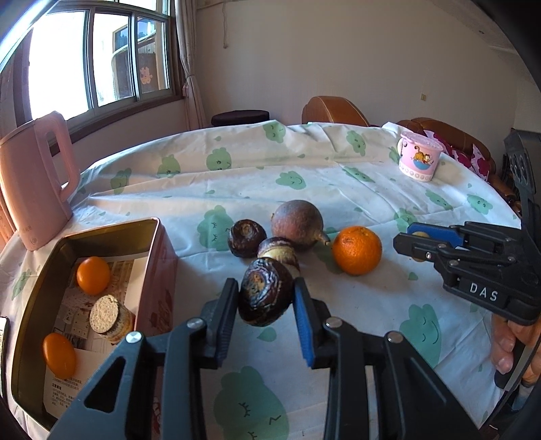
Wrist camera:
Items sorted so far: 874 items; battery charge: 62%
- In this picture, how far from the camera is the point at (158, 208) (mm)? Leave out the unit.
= 255
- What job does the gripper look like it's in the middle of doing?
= It seems to be picking up round, fruit-like items from the table, perhaps to put them in the box.
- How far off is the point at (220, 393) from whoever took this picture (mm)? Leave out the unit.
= 101
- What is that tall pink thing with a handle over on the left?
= It looks like a pitcher.
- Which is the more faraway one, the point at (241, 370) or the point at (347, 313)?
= point at (347, 313)
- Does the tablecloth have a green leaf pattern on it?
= Yes, it does.
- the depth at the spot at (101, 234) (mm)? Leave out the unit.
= 166
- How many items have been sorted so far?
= 874 items
